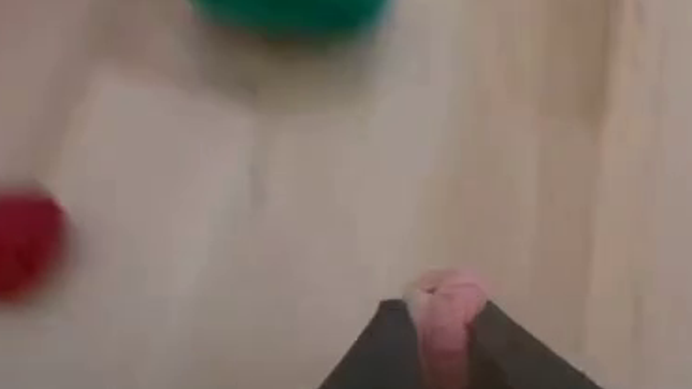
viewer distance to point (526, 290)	15.0 cm
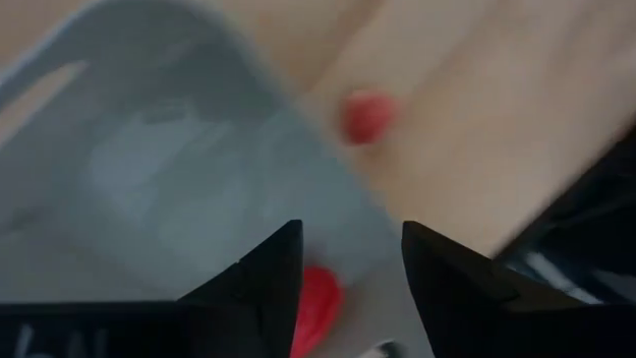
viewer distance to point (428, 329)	8.6 cm
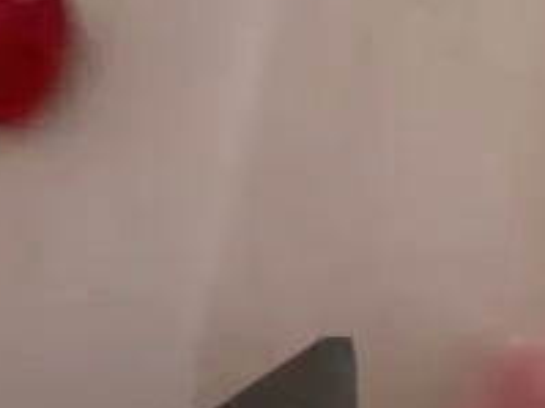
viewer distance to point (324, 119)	15.5 cm
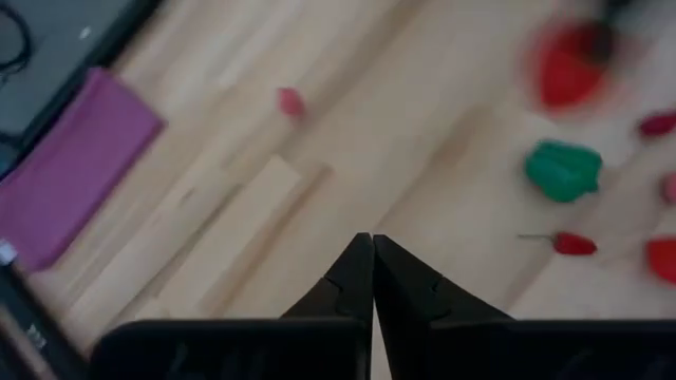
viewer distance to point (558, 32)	33.5 cm
